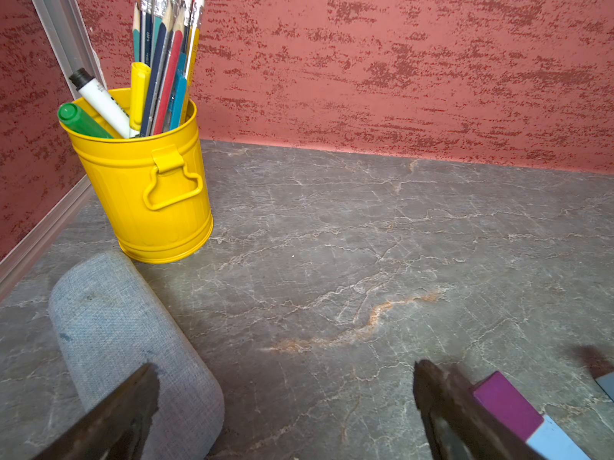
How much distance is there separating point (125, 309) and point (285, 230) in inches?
6.44

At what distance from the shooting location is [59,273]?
20.9cm

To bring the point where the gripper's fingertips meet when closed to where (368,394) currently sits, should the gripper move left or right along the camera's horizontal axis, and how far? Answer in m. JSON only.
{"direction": "right", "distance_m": 0.050}

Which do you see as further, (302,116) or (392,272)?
(302,116)

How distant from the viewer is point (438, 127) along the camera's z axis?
1.425 ft

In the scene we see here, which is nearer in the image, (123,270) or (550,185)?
(123,270)

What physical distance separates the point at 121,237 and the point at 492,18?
1.582ft

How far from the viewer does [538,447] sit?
0.169 meters

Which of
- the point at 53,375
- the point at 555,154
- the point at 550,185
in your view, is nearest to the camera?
the point at 53,375

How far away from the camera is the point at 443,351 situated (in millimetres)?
217

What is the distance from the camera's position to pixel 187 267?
0.234 m

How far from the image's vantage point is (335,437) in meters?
0.166

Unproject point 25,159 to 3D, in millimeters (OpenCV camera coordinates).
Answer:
(-333, -78, 277)

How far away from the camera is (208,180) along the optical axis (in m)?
0.328

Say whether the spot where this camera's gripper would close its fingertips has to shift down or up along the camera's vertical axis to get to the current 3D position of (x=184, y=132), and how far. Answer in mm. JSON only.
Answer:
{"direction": "up", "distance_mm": 115}

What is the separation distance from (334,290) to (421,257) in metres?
0.108

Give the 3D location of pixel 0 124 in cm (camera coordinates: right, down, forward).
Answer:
(-32.8, -10.6, 24.8)

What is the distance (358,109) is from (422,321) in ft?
0.998

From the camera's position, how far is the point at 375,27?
0.337m

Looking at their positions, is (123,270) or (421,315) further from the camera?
(421,315)

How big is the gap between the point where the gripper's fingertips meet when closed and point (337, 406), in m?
0.107

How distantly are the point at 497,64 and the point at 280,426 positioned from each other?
0.480m

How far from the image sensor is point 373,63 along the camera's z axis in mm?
364

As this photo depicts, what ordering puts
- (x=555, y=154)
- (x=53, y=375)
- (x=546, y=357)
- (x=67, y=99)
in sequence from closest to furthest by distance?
(x=53, y=375), (x=546, y=357), (x=67, y=99), (x=555, y=154)

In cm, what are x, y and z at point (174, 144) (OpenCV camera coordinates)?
(-9.4, -5.6, 17.4)

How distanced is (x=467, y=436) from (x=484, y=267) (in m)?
0.258

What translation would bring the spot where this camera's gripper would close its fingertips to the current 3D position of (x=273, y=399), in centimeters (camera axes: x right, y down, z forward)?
(-1.5, 5.7, 7.9)
